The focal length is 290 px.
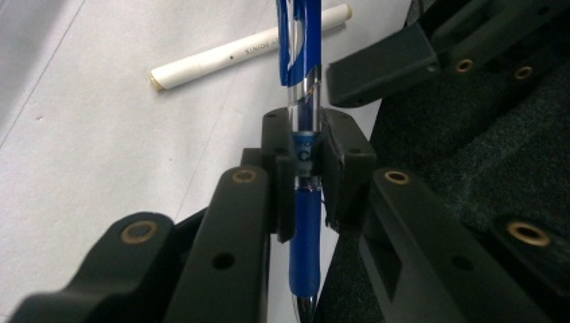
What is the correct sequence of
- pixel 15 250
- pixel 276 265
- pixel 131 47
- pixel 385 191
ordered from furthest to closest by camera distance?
pixel 276 265 > pixel 131 47 > pixel 15 250 > pixel 385 191

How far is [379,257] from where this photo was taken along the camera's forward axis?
0.077 metres

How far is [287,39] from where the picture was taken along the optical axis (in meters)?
0.090

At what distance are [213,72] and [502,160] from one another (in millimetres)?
213

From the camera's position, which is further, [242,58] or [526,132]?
[526,132]

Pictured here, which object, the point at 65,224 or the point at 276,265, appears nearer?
the point at 65,224

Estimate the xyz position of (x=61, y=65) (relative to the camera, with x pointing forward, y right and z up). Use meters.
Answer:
(0.156, -0.121, 0.052)

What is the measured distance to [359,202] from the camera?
0.281ft

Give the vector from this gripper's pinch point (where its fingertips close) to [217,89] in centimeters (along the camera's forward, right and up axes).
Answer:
(7.7, -4.8, 4.1)

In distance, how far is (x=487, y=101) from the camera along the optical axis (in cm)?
24.7

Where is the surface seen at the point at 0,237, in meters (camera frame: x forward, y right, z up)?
(0.142, -0.139, -0.037)

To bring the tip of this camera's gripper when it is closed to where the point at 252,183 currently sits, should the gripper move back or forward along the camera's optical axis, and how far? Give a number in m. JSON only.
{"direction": "back", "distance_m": 0.032}

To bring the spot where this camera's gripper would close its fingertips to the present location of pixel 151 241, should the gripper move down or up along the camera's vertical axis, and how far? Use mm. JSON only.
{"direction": "down", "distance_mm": 21}

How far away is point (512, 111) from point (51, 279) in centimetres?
32.4

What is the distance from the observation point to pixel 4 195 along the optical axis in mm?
144

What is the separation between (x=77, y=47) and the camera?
6.25 inches

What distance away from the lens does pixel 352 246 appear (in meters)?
0.214

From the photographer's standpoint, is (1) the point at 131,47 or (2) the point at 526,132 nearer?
(1) the point at 131,47

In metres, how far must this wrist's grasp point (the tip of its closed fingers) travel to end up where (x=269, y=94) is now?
0.098

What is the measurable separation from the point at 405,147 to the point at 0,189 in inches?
9.93

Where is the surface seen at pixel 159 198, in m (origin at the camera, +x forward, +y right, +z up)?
(0.168, -0.073, -0.021)

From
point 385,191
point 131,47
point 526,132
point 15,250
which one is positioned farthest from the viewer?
point 526,132

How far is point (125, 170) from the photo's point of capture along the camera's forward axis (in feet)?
0.536

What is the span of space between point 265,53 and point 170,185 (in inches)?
4.17

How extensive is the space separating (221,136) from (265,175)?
4.38 inches

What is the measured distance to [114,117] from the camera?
163 mm
